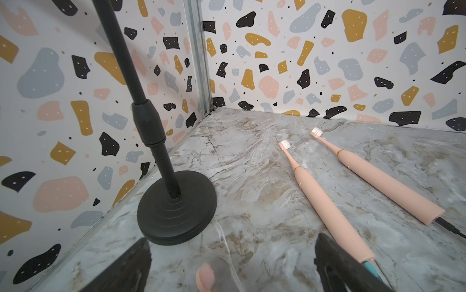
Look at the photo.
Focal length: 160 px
Is the brush at (204, 274) on the gripper's line, within 45 millimeters?
=> no
Is the black microphone stand at (177, 207) positioned to the left or right of the gripper in this frame?
=> left
What lateral offset do the fingertips have to make up to be aligned with the handle at (423, 209)?
=> right 237 millimeters
Along the direction of approach, how far does the toothbrush at (343, 232) lie ahead of the tips?
=> 63 millimeters
The toothbrush at (343, 232) sideways from the fingers: how far?
=> right 127 millimeters
